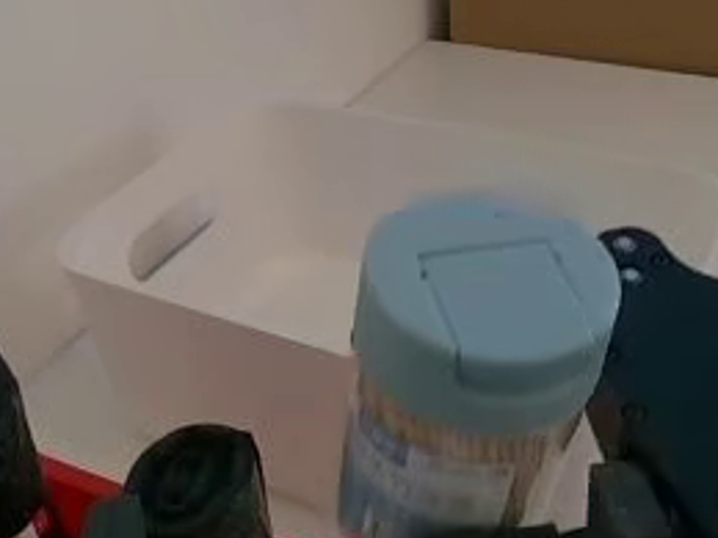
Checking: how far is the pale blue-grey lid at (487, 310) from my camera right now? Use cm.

19.5 centimeters

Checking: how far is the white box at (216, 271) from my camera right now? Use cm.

65.2 centimeters

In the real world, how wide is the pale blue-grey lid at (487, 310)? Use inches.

1.8 inches

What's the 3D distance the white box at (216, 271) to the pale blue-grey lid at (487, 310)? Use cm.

46.8 centimeters

